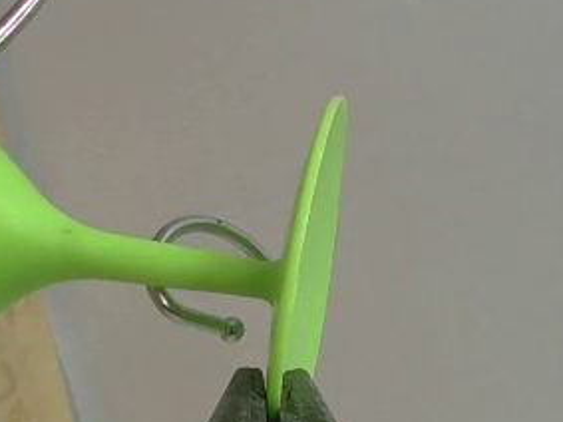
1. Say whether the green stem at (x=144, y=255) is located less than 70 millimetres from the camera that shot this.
No.
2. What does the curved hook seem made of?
shiny metal
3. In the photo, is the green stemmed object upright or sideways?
sideways
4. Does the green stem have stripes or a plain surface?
The green stem has a plain, smooth surface.
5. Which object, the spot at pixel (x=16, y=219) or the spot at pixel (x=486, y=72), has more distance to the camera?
The spot at pixel (x=486, y=72).
